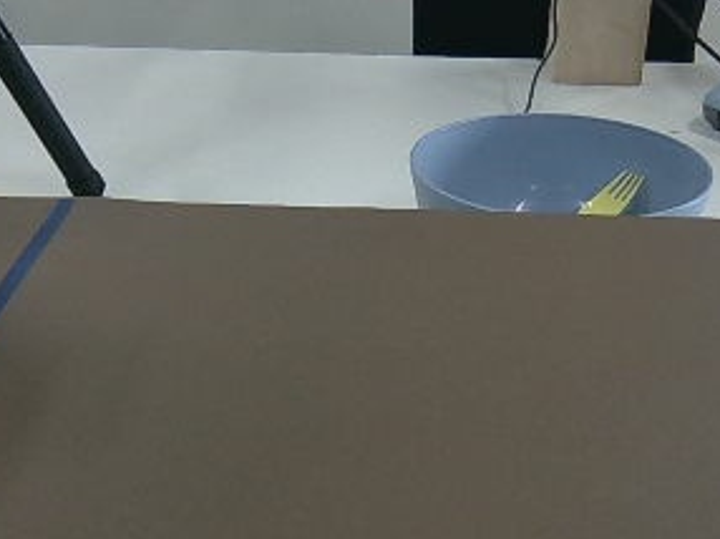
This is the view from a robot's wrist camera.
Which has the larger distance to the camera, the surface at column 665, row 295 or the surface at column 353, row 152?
the surface at column 353, row 152
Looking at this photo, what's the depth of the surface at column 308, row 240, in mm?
640 mm
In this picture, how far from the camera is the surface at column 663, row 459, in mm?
455 mm
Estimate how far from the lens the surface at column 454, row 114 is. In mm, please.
1154 mm
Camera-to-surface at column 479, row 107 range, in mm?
1170 mm
